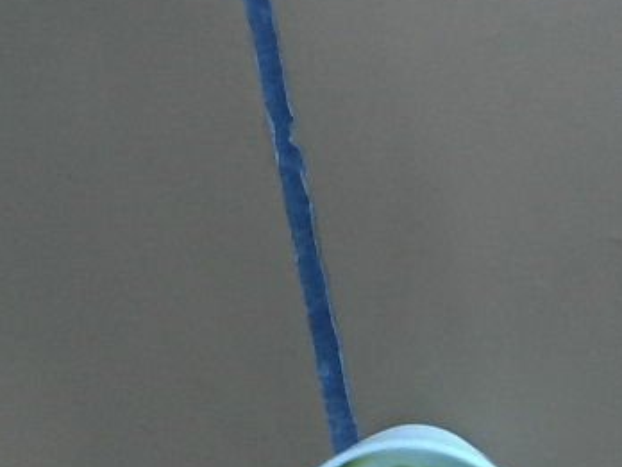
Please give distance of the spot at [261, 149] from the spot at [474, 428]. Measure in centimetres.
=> 12.3 centimetres
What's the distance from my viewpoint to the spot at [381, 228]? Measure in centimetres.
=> 29.4 centimetres
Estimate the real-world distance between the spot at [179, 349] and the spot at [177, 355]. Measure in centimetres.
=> 0.2 centimetres
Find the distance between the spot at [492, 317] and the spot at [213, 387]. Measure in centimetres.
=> 10.1 centimetres
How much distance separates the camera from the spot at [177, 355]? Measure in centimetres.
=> 30.3 centimetres
